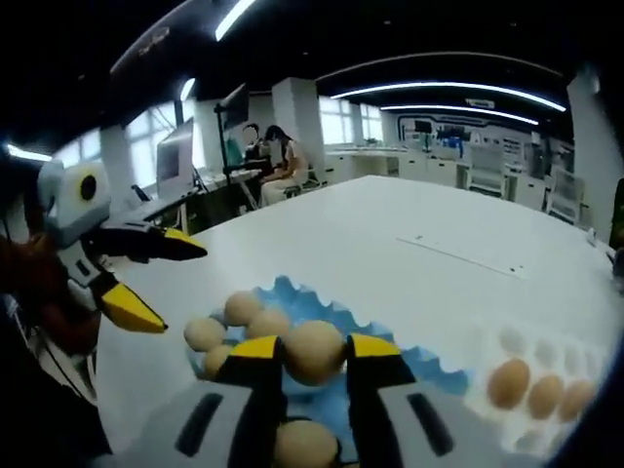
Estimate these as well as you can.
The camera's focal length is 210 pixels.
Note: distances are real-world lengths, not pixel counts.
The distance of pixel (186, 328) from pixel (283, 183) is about 204.4 centimeters.
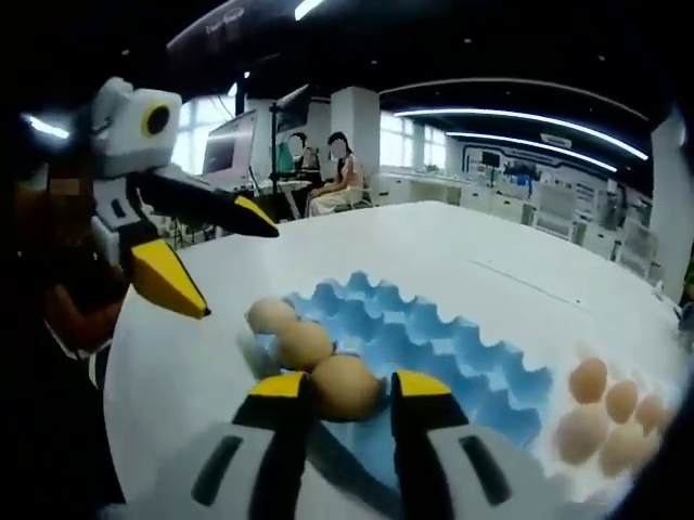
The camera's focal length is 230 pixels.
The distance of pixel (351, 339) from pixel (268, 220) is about 11.6 centimeters.
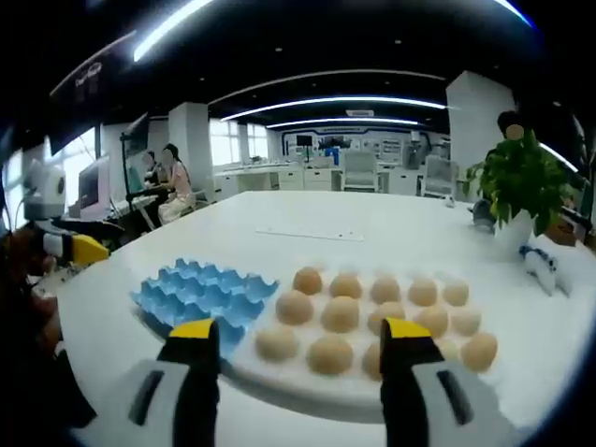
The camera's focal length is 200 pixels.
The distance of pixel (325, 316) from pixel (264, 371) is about 8.7 centimeters.
